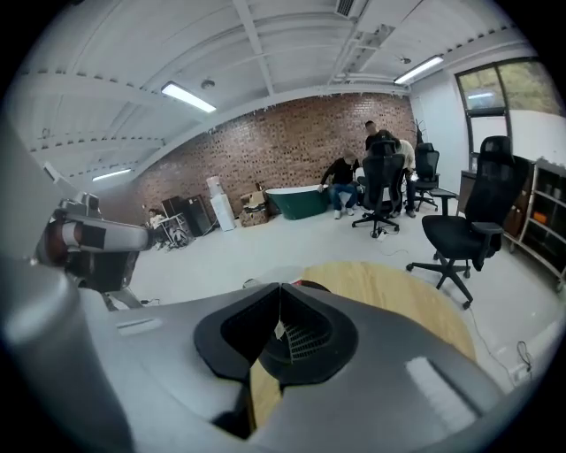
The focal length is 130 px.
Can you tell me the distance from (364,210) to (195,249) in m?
3.760

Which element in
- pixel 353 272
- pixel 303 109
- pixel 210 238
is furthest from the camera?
pixel 210 238

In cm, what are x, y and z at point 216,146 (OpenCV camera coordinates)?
(-166.7, -193.7, 286.7)

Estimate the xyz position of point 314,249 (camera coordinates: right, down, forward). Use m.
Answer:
(0.424, 0.352, 1.747)

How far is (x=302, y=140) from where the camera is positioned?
106.29 inches

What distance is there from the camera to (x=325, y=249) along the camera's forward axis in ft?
5.586

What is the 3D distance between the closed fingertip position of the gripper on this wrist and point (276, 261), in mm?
1697

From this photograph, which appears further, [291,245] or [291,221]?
[291,221]

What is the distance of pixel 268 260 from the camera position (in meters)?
1.796

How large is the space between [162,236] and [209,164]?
9.471 feet

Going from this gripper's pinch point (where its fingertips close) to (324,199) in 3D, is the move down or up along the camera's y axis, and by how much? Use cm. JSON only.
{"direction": "up", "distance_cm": 55.9}

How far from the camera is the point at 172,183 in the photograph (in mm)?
3284

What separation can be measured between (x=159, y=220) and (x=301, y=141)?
15.841 ft

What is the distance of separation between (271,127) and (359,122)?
2070 mm

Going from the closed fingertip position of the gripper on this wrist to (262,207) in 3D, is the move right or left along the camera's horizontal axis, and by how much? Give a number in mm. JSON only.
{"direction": "left", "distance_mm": 457}

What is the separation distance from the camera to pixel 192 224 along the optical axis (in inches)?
130.70

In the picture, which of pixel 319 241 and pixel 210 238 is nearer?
pixel 319 241

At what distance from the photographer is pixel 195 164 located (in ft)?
10.015

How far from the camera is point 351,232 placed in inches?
73.42

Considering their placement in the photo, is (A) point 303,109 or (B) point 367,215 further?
(A) point 303,109

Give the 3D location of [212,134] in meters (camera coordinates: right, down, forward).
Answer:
(-1.757, -2.251, 2.749)

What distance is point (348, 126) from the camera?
2.477 m

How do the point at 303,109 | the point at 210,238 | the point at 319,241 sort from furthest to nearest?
1. the point at 210,238
2. the point at 303,109
3. the point at 319,241

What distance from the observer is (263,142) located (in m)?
2.786

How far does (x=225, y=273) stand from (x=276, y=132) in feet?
9.871

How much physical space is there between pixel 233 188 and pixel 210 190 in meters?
0.554

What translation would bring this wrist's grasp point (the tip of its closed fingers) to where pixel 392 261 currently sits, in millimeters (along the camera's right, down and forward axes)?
(1166, 347, 1049)
